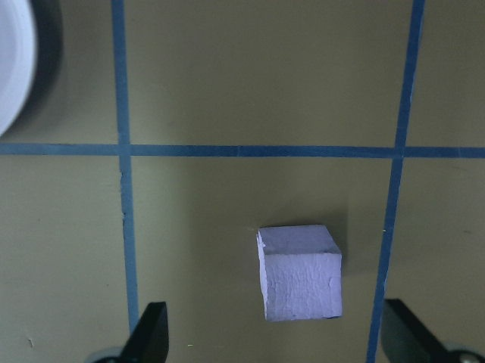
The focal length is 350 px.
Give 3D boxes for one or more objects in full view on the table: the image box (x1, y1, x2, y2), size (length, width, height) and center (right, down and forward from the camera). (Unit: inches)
1. white cube block: [258, 225, 343, 321], [2.4, 2.1, 2.6], [1.7, 2.8, 11.6] in

